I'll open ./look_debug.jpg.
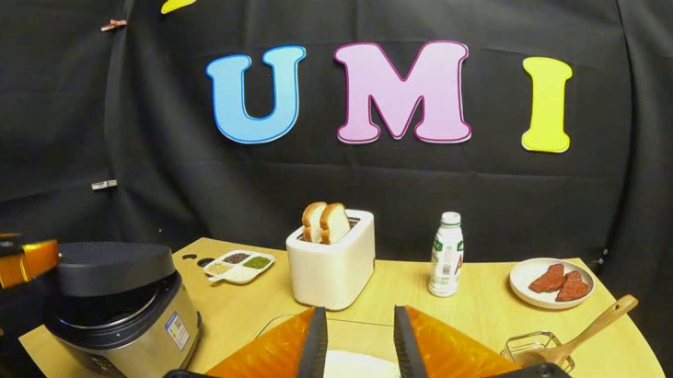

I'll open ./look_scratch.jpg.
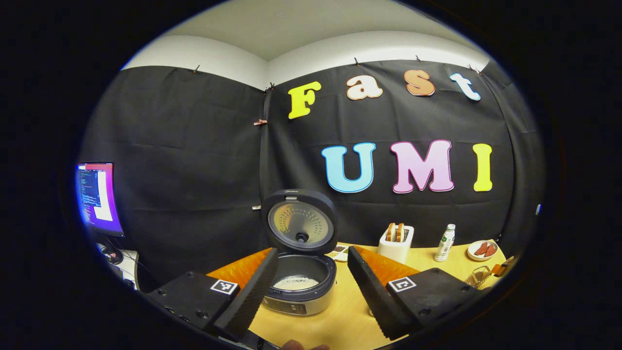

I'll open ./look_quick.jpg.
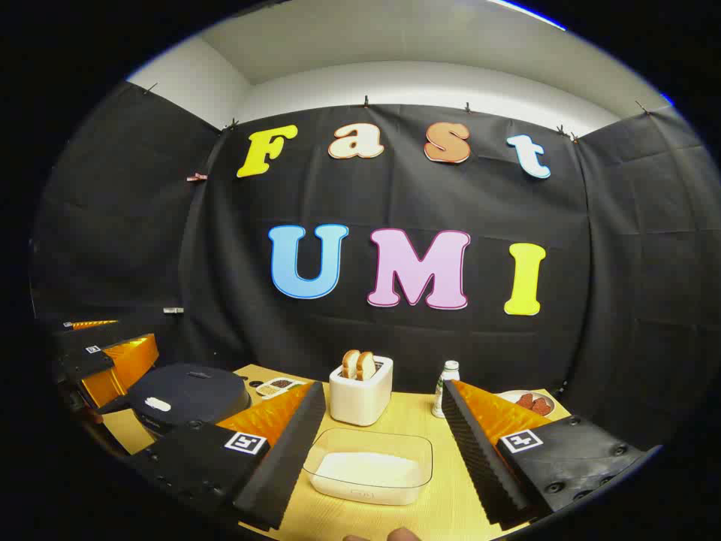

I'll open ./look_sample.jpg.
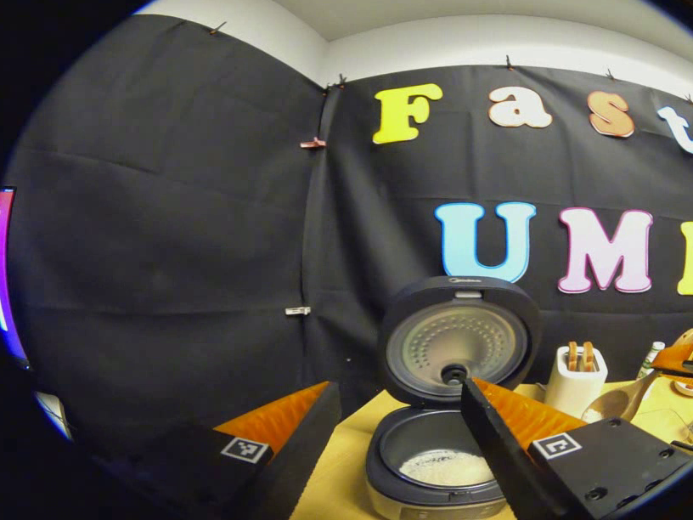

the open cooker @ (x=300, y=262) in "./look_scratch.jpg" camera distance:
456 mm.
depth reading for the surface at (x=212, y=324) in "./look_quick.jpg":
865 mm.
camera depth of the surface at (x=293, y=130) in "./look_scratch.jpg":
1083 mm.
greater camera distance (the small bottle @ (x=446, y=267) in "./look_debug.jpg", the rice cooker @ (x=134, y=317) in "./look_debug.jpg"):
The small bottle.
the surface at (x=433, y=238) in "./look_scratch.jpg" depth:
609 mm.
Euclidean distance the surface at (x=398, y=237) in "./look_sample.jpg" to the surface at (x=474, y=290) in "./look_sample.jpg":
661 mm.
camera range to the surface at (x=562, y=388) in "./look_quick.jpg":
691 mm.
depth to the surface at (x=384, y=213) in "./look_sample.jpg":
973 mm.
